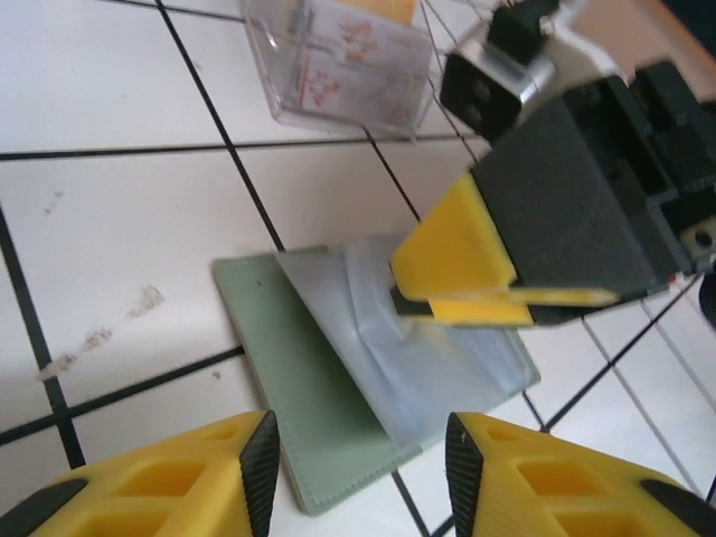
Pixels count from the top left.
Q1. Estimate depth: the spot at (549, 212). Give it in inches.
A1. About 4.6 in.

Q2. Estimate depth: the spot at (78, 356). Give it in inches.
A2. The spot at (78, 356) sits about 5.7 in away.

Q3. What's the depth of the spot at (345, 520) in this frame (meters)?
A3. Somewhere near 0.163 m.

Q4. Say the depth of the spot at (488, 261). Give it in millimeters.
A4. Around 119 mm.

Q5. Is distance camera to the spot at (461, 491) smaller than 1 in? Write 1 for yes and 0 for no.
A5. 0

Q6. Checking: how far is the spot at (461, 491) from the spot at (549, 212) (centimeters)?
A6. It comes to 7.5 cm.

